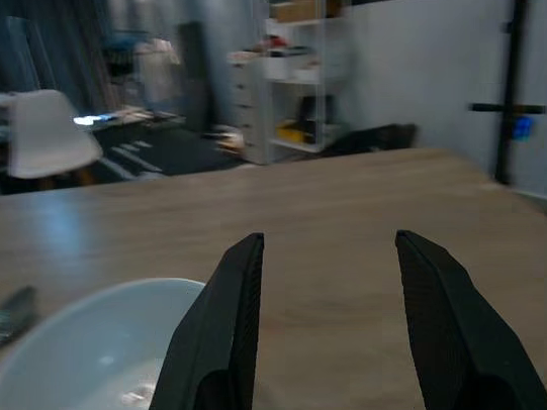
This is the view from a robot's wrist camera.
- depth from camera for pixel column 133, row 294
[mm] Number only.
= 317
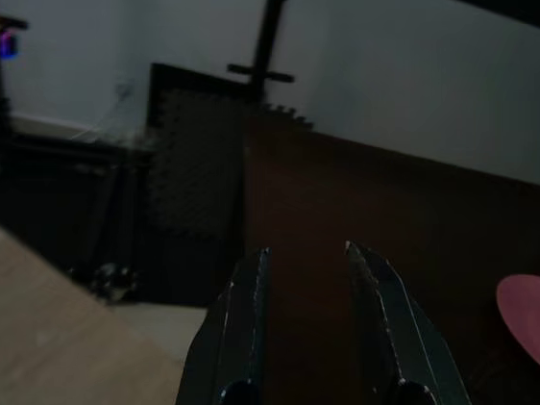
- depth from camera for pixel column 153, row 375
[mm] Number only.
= 258
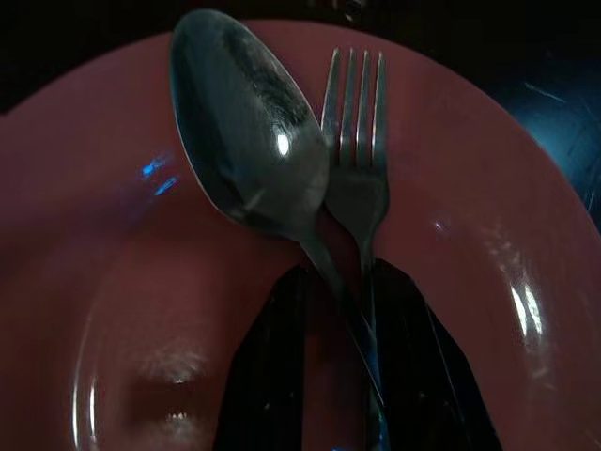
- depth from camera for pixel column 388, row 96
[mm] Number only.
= 115
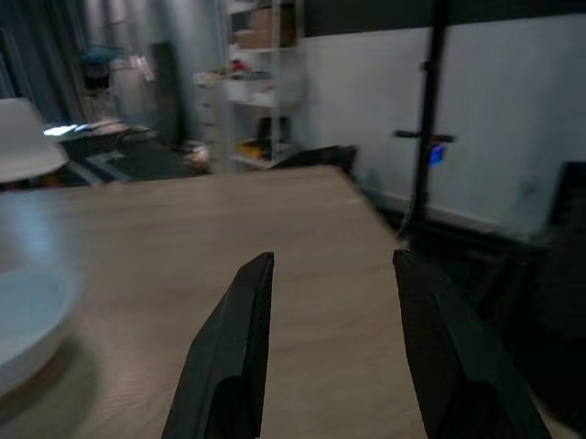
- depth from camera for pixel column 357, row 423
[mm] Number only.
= 248
